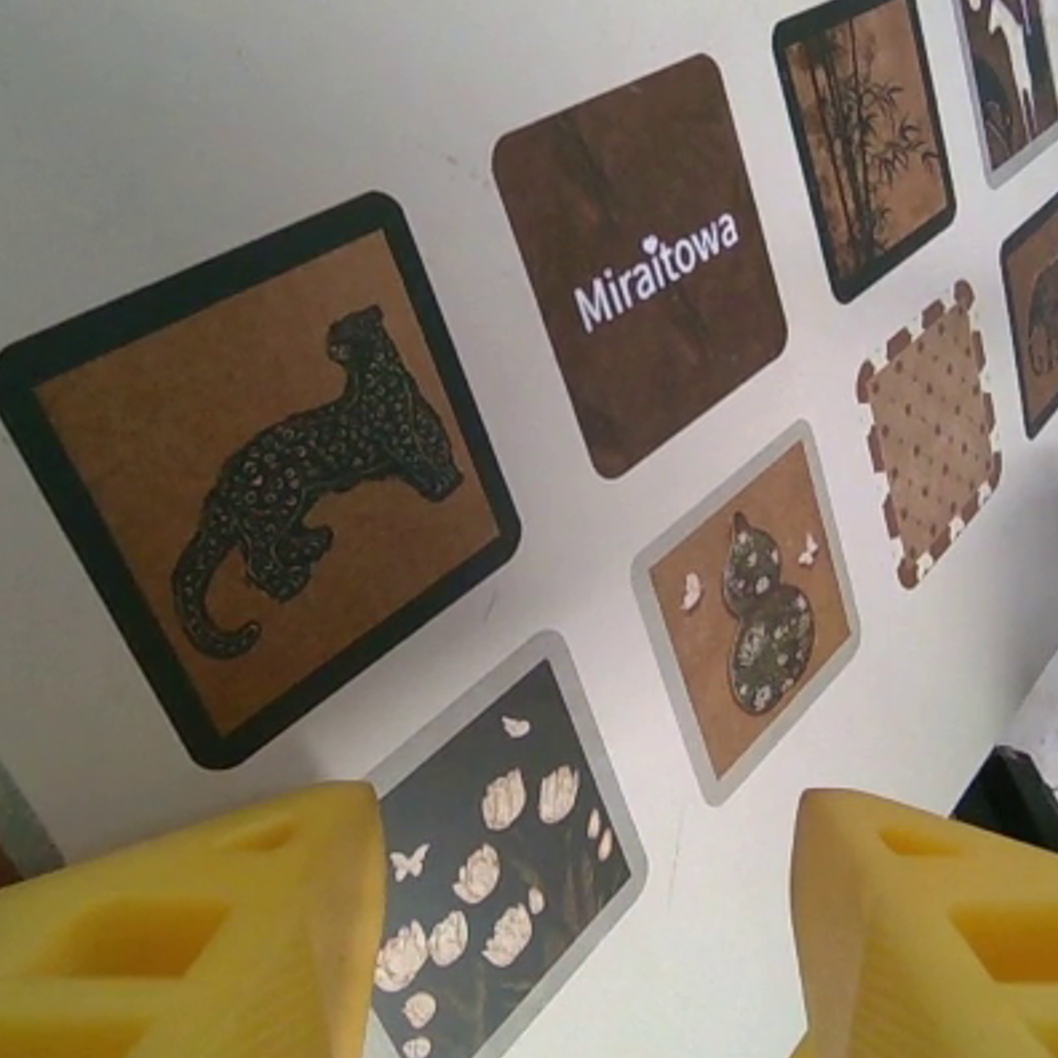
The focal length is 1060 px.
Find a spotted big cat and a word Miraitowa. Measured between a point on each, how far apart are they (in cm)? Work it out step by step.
Spotted big cat: pixel (249, 474), depth ≈ 8.7 cm
Word Miraitowa: pixel (642, 265), depth ≈ 11.9 cm
Difference in the image plane ≈ 4.1 cm
Depth difference = 11.9 − 8.7 = 3.2 cm
Total distance = √(difference in the image plane² + depth difference²) = √(4.1² + 3.2²) = 5.2 cm
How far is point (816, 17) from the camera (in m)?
0.140
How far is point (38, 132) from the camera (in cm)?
7.4
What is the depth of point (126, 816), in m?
0.081
